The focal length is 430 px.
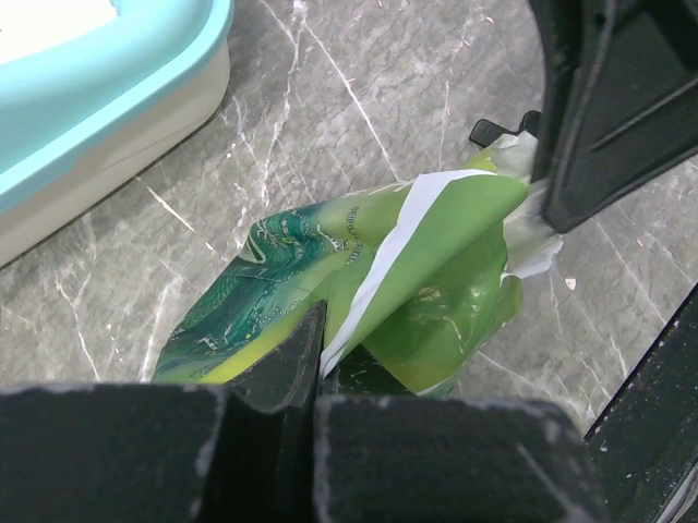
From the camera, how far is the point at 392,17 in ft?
1.355

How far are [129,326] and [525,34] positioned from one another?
1.447 ft

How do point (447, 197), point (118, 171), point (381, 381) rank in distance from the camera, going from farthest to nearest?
point (118, 171), point (447, 197), point (381, 381)

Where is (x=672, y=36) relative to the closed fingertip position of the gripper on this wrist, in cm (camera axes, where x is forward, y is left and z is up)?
(0.8, -12.7, 10.3)

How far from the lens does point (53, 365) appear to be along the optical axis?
1.095ft

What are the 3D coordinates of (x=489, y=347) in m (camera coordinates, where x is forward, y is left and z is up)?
(0.325, -0.108, -0.063)

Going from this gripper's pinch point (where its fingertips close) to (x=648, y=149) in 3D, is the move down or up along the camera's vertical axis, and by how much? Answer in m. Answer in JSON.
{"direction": "up", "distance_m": 0.063}

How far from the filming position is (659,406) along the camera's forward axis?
30.7 centimetres

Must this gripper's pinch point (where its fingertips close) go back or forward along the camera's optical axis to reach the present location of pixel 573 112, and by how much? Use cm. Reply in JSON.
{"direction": "forward", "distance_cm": 2.2}

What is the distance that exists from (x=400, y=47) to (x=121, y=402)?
43.4cm

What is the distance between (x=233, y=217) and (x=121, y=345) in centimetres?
13.6

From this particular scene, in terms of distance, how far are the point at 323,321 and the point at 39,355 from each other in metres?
0.323

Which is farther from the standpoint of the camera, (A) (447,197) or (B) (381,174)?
(B) (381,174)

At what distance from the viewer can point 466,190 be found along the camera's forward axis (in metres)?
0.114

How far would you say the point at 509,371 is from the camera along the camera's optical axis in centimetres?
32.0

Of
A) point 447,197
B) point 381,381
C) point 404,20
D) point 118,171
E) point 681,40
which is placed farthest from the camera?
point 404,20

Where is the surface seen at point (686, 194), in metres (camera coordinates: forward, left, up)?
(0.352, -0.283, 0.058)

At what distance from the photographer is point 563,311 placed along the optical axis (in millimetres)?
330

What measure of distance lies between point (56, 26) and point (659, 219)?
0.585m

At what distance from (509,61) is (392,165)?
155 mm

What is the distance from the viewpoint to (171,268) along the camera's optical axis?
35.2 centimetres

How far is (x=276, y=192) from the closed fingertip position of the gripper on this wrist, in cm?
23.8

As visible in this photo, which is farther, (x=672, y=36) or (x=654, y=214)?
(x=654, y=214)

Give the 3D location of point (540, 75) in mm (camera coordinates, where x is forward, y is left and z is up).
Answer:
(389, -177, 174)

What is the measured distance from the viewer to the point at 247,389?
0.077 meters

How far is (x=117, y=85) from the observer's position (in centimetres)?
28.1
